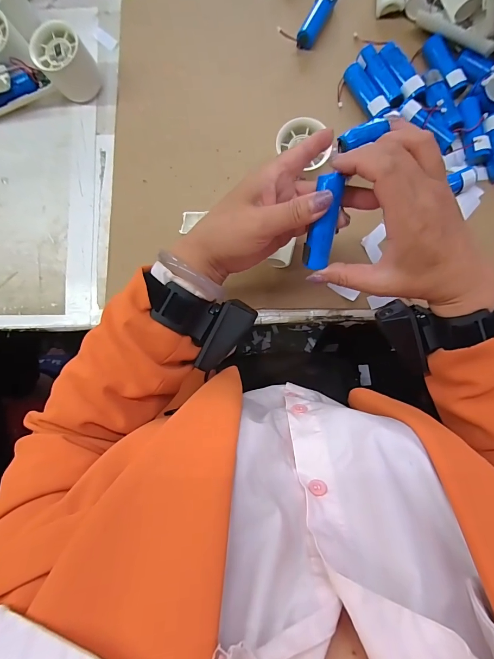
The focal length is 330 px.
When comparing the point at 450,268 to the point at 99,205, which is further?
the point at 99,205

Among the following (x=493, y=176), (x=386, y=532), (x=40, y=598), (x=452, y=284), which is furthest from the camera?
(x=493, y=176)

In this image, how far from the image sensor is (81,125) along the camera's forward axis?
408mm

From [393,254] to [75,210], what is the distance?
0.360 meters

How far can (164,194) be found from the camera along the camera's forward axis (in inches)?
15.62

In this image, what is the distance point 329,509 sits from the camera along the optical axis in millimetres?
202

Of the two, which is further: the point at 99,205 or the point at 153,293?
the point at 99,205

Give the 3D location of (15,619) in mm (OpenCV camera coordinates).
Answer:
(-94, 117, 133)

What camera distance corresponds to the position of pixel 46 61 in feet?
1.220

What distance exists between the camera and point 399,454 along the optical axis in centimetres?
21.3

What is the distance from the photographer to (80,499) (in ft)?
0.612

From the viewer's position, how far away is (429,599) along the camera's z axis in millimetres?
149

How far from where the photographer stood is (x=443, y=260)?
0.800ft

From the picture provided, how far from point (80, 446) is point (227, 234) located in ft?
0.665

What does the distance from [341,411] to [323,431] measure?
2.4 cm

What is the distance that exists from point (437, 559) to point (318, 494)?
0.068 m

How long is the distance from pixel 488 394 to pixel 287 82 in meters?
0.415

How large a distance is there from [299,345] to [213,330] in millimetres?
833

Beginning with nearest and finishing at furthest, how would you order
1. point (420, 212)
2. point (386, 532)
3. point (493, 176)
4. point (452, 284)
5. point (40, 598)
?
point (40, 598) < point (386, 532) < point (420, 212) < point (452, 284) < point (493, 176)

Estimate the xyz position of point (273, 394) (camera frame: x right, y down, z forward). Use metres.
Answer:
(0.027, 0.067, 0.337)

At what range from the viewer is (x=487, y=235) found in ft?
1.259

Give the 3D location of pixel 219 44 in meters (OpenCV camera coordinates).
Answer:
(-0.034, -0.353, 0.408)

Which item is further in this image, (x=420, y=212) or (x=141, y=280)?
(x=141, y=280)
